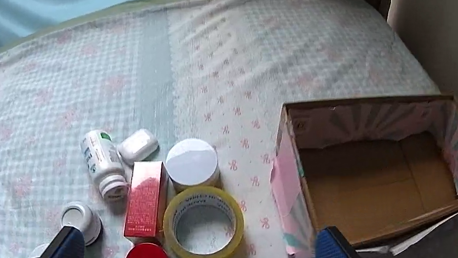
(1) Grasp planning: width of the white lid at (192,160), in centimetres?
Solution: 6.9
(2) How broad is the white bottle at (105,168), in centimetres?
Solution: 4.6
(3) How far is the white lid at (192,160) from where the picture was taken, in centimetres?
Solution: 35.6
